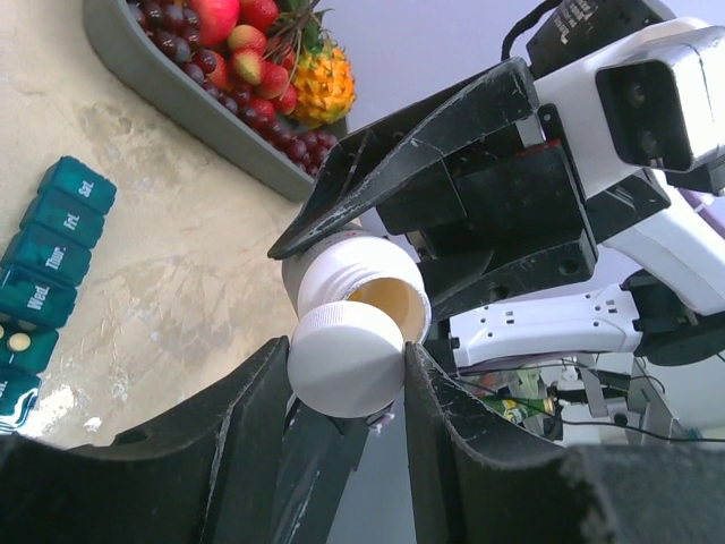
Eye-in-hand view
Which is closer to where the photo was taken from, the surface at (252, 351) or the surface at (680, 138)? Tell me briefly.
Going with the surface at (680, 138).
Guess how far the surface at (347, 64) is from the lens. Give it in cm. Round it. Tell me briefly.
58 centimetres.
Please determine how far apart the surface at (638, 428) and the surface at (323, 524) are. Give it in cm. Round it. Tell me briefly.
64 centimetres
